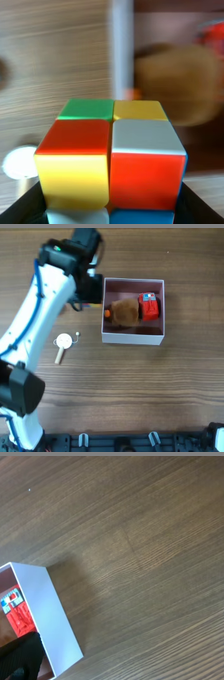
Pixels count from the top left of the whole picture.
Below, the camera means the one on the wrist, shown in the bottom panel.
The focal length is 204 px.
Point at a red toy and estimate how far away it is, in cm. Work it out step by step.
Position in the image: (16, 615)
Opposite edges: (6, 616), (27, 607)
Size in pixels = √((27 − 6)² + (616 − 607)²) = 23 px
Real size ≈ 3.9 cm
Depth = focal length × real size ÷ size in pixels = 204 × 3.9 ÷ 23 = 34.6 cm
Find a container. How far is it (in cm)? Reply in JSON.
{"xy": [61, 620], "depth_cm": 37.3}
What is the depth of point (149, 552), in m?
0.375
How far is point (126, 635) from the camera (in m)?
0.368
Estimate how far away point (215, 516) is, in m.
0.362
